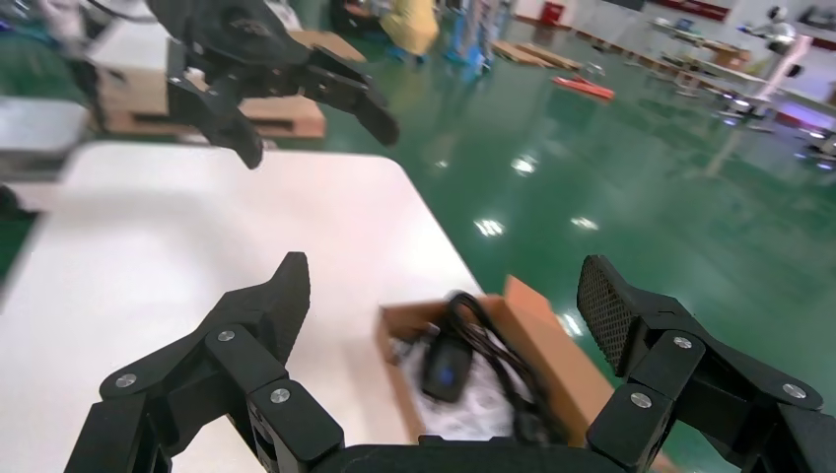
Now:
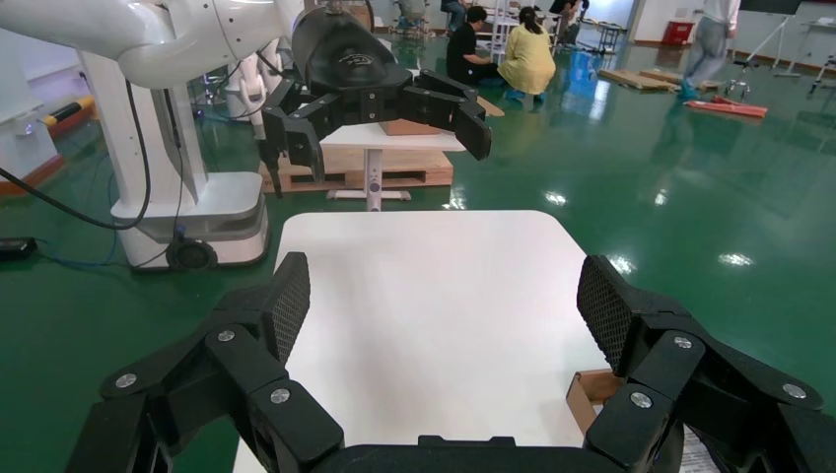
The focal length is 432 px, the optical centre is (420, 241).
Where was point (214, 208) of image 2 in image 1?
[16, 142]
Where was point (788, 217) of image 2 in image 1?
[622, 187]
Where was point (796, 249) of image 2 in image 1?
[624, 215]
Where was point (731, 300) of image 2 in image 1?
[572, 257]
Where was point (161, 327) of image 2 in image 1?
out of view
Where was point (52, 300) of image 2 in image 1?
out of view
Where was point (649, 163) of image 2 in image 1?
[516, 131]
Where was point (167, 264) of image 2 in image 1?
out of view
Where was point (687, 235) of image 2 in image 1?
[542, 199]
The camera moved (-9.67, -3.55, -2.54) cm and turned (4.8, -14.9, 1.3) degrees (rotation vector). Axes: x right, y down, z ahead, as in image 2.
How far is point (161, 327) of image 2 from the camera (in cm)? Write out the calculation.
Same point in image 1: out of view, so can't triangulate
Estimated depth ≈ 155.5 cm
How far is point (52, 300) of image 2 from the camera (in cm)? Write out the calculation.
Same point in image 1: out of view, so can't triangulate
Estimated depth ≈ 168.8 cm
